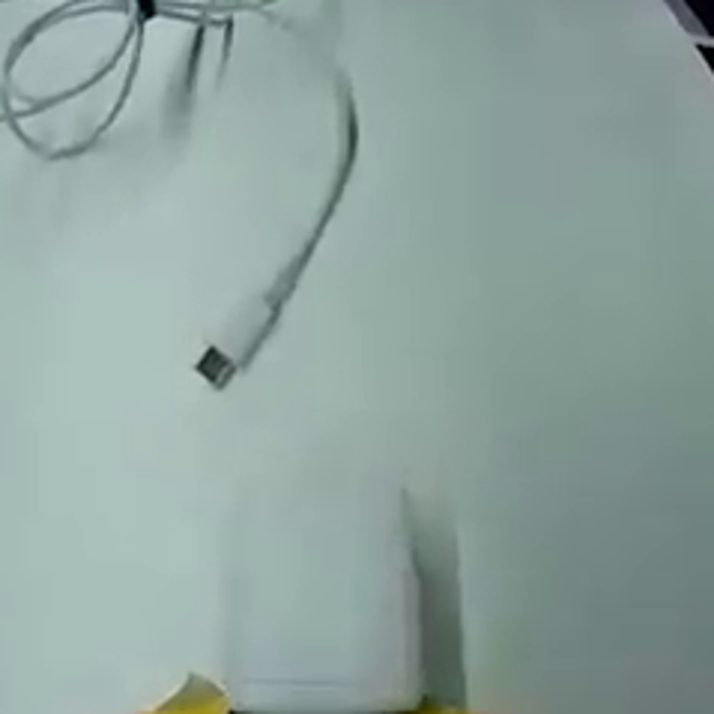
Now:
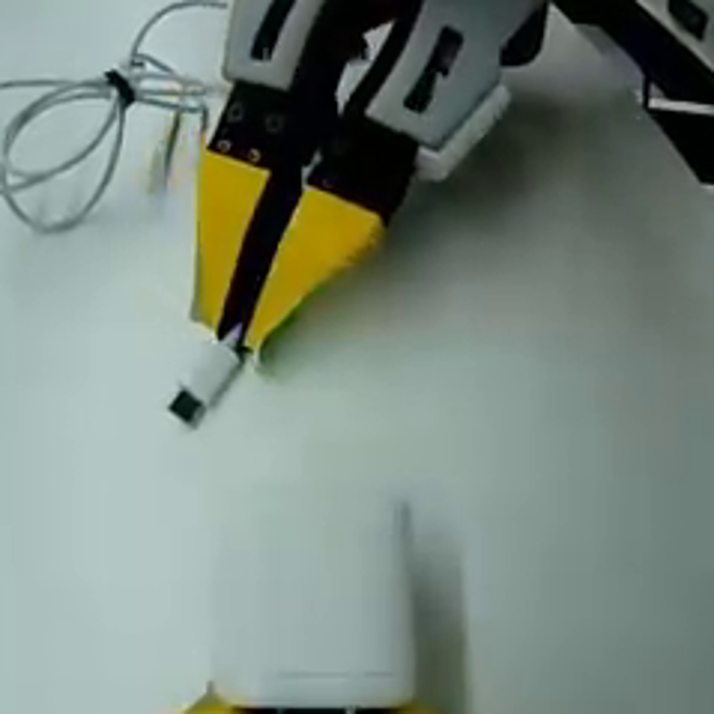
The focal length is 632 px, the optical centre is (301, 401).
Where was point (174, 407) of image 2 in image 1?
[200, 366]
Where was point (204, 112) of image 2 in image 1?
[230, 25]
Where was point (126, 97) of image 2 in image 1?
[146, 9]
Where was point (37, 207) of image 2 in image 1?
[44, 133]
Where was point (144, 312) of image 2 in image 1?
[164, 250]
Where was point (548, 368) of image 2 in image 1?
[587, 344]
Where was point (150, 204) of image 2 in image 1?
[170, 127]
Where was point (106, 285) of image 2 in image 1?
[120, 221]
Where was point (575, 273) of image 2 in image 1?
[620, 238]
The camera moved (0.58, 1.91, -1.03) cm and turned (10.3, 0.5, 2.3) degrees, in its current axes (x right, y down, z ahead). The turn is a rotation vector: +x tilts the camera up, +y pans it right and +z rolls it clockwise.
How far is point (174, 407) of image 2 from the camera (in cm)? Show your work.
In image 1: (200, 366)
Lens distortion: small
Corrected for the turn = (200, 366) rotated by (-10.3, -0.5, -2.3) degrees = (195, 484)
Parallax in y = 484 − 407 = 77 px
Pixels from centre = 484 − 401 = 83 px
Depth = (focal length × move down − pixels from centre × move ahead) / parallax = (632 × 1.91 − 83 × (-1.03)) / 77 = (1207.12 − (-85.49)) / 77 = 1292.61 / 77 = 16.8 cm
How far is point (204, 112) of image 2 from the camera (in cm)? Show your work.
In image 1: (230, 25)
Lens distortion: too large to triangulate
Depth by eye ≈ 25.2 cm
